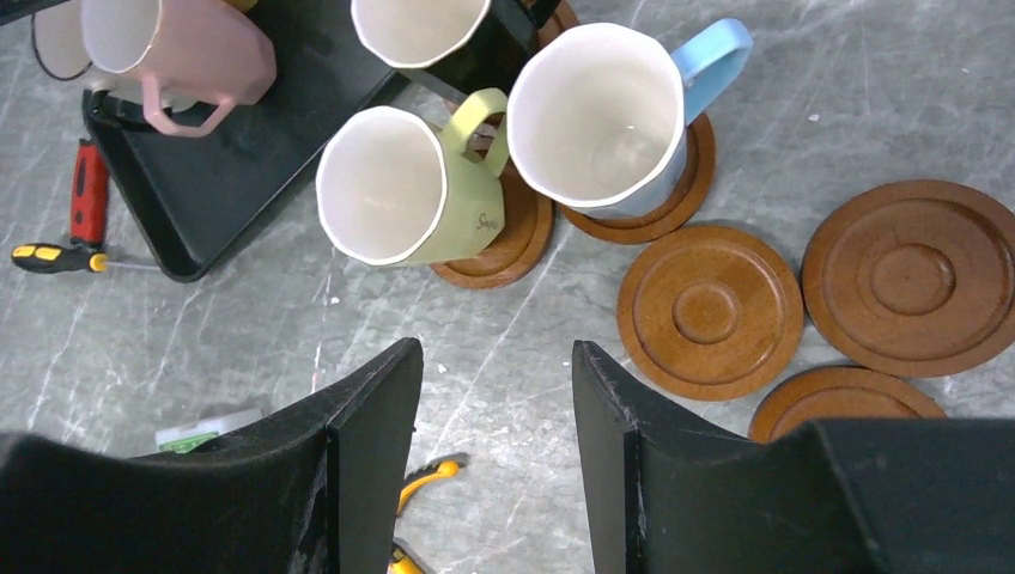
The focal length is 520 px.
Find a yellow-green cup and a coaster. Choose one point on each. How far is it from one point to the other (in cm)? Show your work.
Yellow-green cup: pixel (411, 194), depth ~ 33.0 cm
Coaster: pixel (710, 305), depth ~ 32.6 cm
Difference across the image ~ 20.2 cm
Depth difference = 33.0 - 32.6 = 0.4 cm
Straight-line distance = sqrt(difference across the image**2 + depth difference**2) = sqrt(20.2**2 + 0.4**2) = 20.2 cm
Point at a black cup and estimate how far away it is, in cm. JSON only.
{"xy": [484, 65], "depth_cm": 28.1}
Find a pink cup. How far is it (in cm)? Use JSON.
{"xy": [181, 44], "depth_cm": 35.6}
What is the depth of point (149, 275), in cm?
51.0
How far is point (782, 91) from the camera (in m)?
0.32
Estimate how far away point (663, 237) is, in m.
0.33
